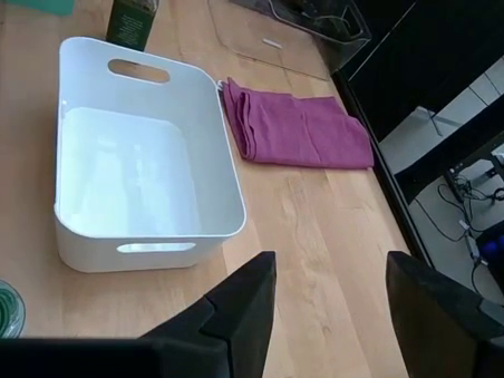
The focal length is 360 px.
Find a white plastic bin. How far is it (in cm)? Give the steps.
Position in the image: (149, 205)
Edges: (150, 55), (150, 268)
Apparent span = 268 - 55 = 213 px
Actual span ≈ 20.3 cm
Depth = focal length * actual span / apparent span = 360 * 20.3 / 213 = 34.3 cm
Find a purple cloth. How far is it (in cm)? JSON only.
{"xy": [292, 132], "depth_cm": 51.5}
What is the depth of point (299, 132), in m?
0.525
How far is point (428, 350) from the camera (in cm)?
7.8
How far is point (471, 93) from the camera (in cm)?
365.7
